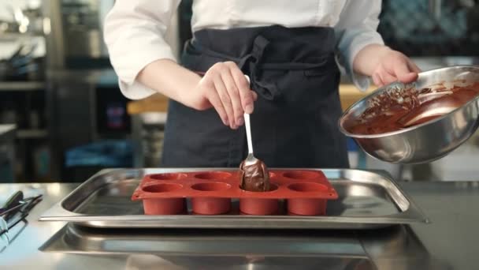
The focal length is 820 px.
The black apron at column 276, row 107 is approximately 32.9 centimeters in width.
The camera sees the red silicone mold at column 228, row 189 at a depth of 118.2 centimeters.
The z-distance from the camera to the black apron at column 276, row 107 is 146.5 centimeters.
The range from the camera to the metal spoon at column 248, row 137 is 125.2 centimeters.
